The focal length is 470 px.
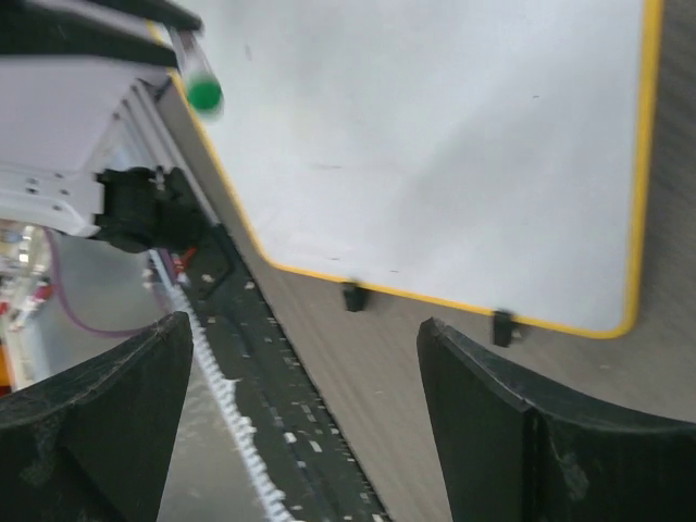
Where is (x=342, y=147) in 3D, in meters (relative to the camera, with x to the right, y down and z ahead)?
(-0.005, -0.083, 0.347)

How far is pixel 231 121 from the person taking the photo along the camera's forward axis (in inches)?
15.58

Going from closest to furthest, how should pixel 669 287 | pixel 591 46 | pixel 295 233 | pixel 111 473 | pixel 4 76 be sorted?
pixel 111 473 < pixel 591 46 < pixel 669 287 < pixel 295 233 < pixel 4 76

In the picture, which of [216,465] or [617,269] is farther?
[216,465]

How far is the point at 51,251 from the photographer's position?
0.830 metres

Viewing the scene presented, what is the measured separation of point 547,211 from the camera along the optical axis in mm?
290

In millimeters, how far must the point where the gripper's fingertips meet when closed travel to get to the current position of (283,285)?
388

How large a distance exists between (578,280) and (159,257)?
0.539 m

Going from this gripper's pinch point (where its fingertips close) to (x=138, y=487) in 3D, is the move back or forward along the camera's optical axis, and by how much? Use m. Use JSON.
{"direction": "back", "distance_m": 0.049}

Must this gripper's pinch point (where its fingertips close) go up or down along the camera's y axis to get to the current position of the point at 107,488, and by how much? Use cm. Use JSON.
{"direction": "down", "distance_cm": 2.2}

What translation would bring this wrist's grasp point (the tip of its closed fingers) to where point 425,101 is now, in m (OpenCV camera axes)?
(0.060, -0.116, 0.139)

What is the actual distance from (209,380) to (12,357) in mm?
571

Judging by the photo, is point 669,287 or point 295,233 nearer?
point 669,287

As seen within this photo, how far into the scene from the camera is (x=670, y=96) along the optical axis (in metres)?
0.359

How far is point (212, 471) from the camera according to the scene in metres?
0.547

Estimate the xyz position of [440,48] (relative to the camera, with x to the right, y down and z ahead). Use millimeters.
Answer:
(50, -116, 262)

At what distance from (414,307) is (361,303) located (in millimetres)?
50

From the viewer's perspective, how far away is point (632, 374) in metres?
0.348

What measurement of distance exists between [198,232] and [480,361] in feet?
1.809

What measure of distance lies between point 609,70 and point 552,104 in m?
0.029

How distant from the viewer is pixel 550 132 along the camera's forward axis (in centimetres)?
25.9

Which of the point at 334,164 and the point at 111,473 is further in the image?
the point at 334,164

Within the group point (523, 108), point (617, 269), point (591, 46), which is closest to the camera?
point (591, 46)

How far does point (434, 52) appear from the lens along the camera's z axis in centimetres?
26.6

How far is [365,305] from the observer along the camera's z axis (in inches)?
18.54

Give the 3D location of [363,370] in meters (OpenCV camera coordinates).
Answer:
(0.015, 0.107, 0.463)

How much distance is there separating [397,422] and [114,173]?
15.75 inches
